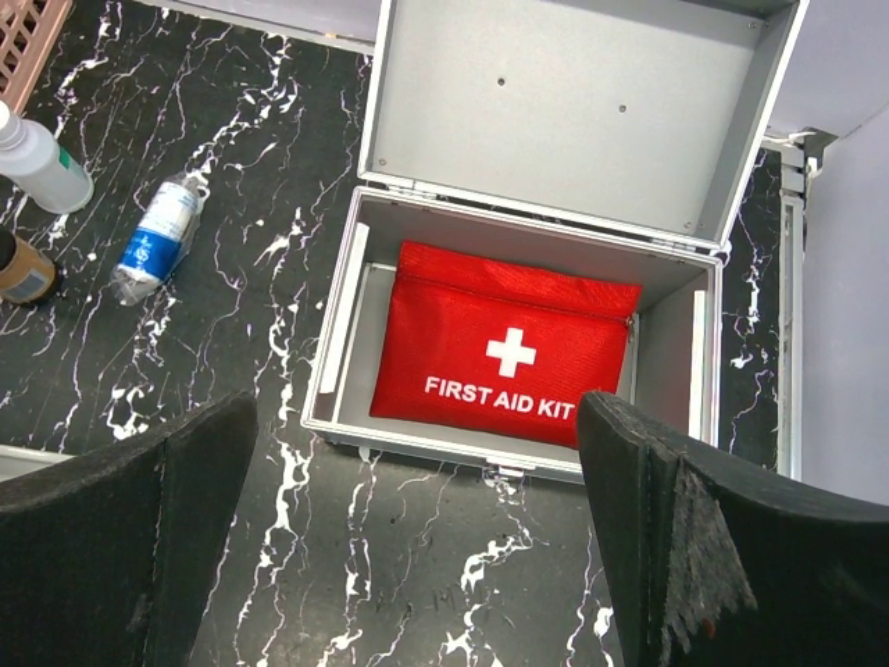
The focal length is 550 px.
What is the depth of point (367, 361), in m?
0.44
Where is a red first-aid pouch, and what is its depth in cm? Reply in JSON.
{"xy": [495, 348], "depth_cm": 41.1}
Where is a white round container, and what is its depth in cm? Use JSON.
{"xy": [35, 163], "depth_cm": 39.0}
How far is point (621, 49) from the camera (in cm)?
36.4
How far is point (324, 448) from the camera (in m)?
0.42
